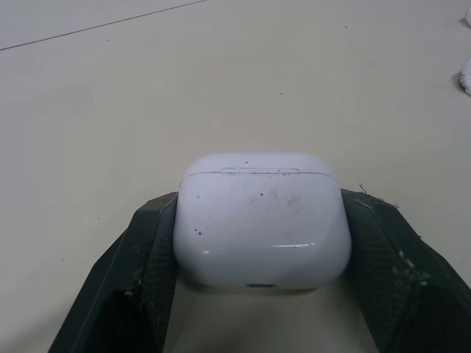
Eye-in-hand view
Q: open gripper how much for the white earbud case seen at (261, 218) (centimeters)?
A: approximately 4.7 centimeters
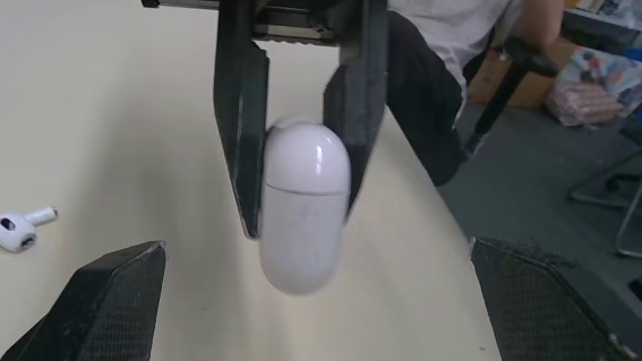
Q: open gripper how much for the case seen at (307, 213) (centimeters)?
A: approximately 1.9 centimeters
